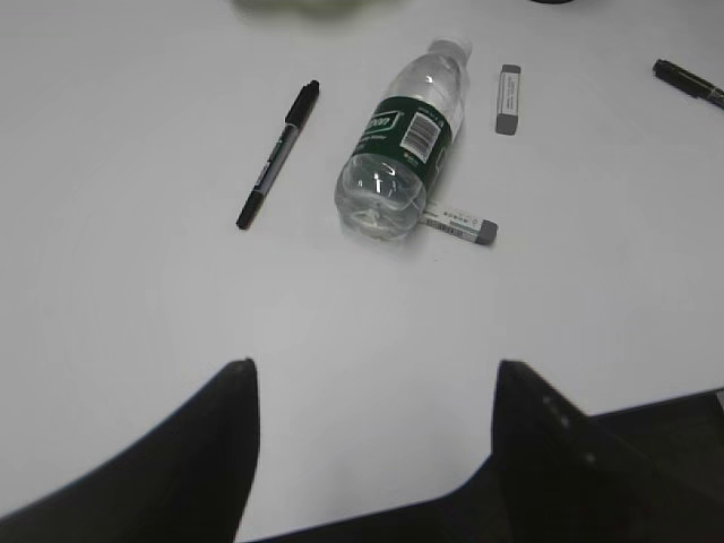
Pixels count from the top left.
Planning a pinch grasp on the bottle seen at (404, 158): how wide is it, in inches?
2.2 in.
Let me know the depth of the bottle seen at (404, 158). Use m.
0.346 m.
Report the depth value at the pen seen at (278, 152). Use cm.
40.6 cm.
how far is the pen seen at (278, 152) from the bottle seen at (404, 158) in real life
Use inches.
4.2 in.
